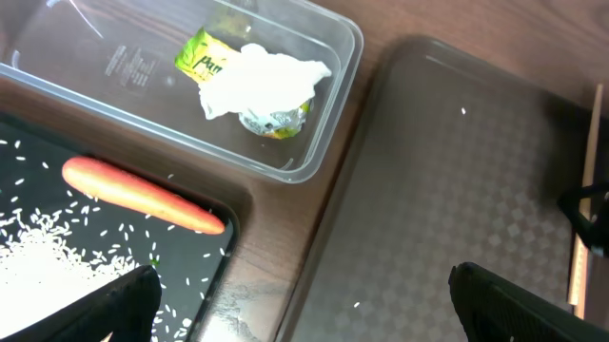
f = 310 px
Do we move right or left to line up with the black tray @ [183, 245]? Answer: Left, judging by the image.
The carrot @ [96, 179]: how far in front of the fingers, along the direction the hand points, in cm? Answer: Something like 15.0 cm.
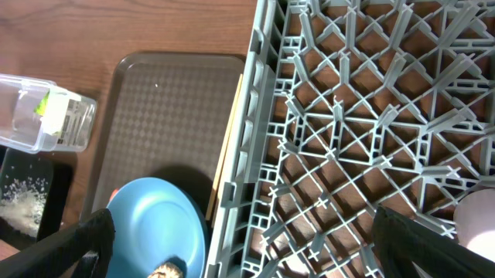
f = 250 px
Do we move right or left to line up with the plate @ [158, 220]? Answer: Left, judging by the image.
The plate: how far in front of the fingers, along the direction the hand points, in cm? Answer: Something like 25.5 cm.
